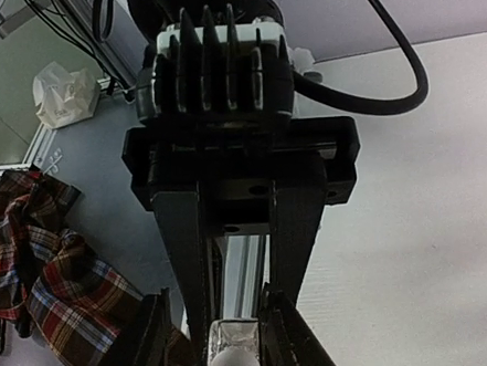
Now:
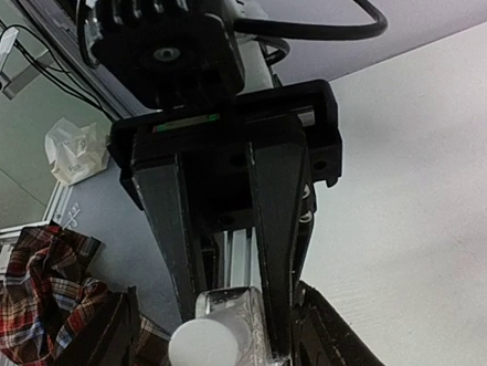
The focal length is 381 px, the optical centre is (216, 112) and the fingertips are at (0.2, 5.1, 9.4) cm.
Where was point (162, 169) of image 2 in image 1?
[183, 195]
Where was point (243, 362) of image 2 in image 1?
out of view
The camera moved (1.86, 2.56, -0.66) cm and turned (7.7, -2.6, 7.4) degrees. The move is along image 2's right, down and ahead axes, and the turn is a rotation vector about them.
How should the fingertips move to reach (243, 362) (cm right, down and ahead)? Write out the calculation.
Match in image 1: out of view, so can't triangulate
Estimated depth ≈ 8.6 cm
Right of the camera ≈ 0.7 cm
Down from the camera ≈ 6.6 cm
From the fingertips = (right, down, depth) - fingertips = (0.7, 6.6, 8.6) - (0.2, 5.1, 9.4) = (0.5, 1.5, -0.8) cm
Would closing now pinch that exact spot? yes
